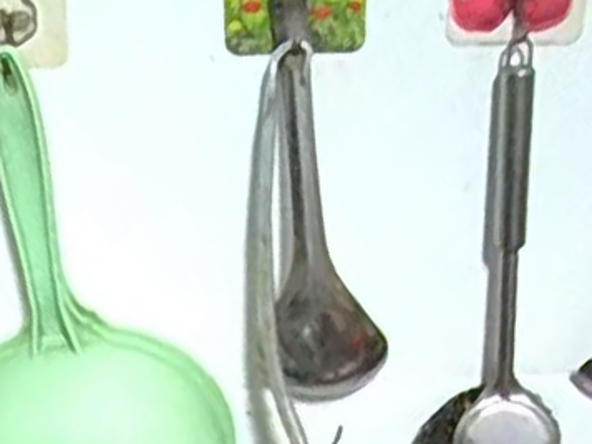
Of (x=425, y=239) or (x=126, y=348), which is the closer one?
(x=126, y=348)

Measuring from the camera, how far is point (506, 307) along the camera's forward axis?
61.9cm

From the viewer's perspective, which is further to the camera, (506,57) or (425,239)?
(425,239)

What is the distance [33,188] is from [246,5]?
0.149 metres

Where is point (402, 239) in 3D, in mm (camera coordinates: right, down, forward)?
(68, 11, 676)

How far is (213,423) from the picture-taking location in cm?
62.3

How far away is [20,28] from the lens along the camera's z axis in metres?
0.557

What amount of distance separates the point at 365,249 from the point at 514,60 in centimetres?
17.9

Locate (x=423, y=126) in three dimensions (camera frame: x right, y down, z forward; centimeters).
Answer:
(7.3, -5.5, 61.1)

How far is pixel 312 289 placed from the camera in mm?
601

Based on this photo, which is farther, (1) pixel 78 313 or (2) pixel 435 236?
(2) pixel 435 236

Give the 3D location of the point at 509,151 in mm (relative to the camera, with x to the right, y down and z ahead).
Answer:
(119, -39, 591)

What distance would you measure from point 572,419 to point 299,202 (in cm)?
25.3

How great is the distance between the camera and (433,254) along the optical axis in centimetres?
66.7

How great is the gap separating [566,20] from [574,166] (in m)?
0.132

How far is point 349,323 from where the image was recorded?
2.020 ft

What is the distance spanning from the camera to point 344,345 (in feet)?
2.059

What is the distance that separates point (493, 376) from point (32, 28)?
33.4 cm

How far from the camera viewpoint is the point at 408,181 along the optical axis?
644 millimetres

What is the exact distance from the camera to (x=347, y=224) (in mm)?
699

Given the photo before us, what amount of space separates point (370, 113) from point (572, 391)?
22.2cm
